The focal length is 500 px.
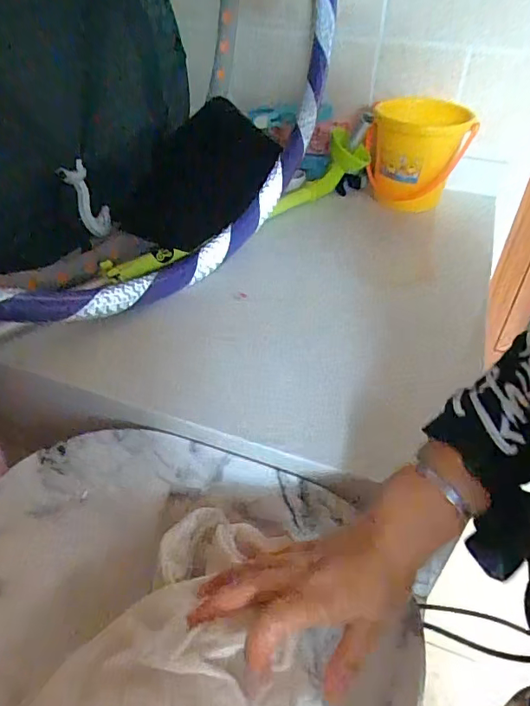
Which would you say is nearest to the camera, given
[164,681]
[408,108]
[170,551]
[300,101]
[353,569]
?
[164,681]

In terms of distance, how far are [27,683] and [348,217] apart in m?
0.811

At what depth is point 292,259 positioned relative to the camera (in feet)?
3.040

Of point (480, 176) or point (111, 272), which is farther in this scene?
point (480, 176)

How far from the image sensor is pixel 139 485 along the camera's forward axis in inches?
20.66

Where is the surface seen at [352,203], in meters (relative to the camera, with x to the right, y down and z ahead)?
(0.161, -0.276, 0.916)

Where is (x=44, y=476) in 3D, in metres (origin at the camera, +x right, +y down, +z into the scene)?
(-0.224, 0.125, 0.503)

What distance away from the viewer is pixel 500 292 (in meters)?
1.170

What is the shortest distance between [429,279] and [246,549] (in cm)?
80.7

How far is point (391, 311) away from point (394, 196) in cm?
29.9

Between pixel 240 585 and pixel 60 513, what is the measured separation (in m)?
0.236

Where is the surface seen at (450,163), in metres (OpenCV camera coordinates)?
(0.311, -0.319, 0.831)

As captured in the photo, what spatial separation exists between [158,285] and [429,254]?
1.970 ft

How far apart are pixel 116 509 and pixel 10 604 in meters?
0.121

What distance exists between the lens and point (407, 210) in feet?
2.878

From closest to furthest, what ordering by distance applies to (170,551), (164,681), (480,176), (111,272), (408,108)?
(164,681), (170,551), (111,272), (408,108), (480,176)

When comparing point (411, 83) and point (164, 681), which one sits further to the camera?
point (411, 83)

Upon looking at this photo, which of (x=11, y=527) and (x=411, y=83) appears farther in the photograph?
(x=411, y=83)

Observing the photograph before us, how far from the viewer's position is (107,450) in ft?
1.699

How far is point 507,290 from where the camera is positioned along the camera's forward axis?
1.176 m

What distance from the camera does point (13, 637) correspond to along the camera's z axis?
17.29 inches

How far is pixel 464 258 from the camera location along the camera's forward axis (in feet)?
3.437

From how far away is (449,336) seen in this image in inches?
47.42
